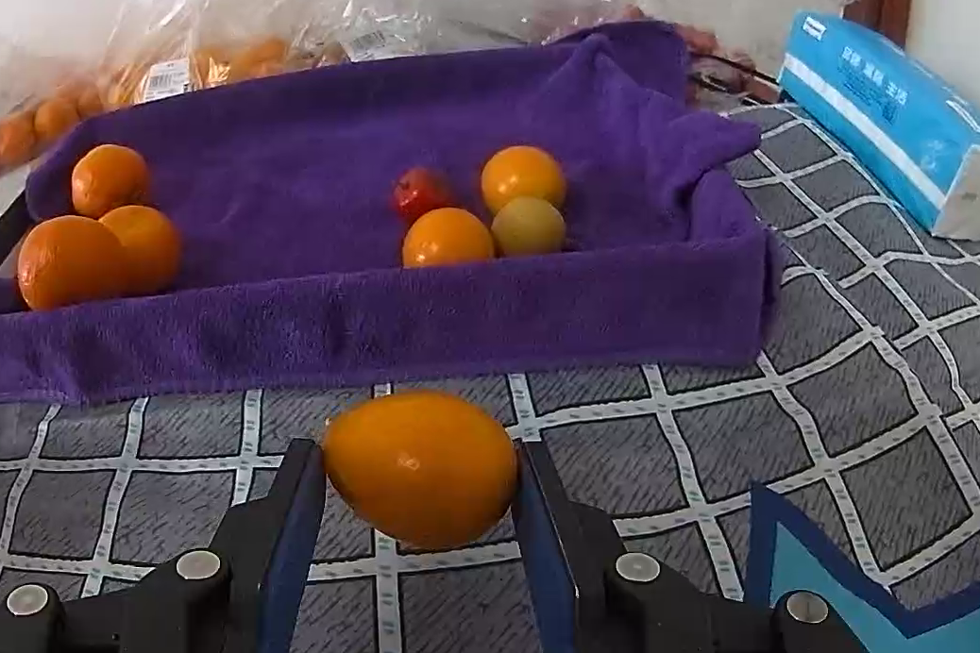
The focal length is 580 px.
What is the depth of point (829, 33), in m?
0.24
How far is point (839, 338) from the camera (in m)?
0.16
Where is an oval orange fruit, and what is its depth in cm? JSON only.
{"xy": [419, 464], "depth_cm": 9.9}
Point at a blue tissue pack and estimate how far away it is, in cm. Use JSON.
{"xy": [844, 76], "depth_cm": 23.7}
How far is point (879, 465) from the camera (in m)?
0.13
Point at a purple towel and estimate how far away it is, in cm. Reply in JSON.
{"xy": [273, 175], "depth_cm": 28.8}
